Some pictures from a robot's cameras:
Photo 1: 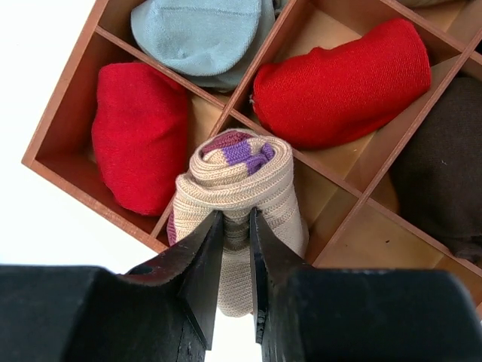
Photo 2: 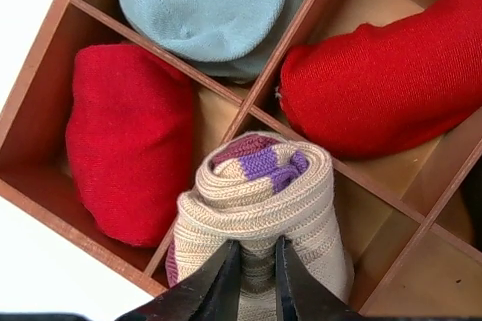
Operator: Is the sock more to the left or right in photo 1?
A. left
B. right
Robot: A. left
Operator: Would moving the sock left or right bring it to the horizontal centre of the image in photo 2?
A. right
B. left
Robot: A. right
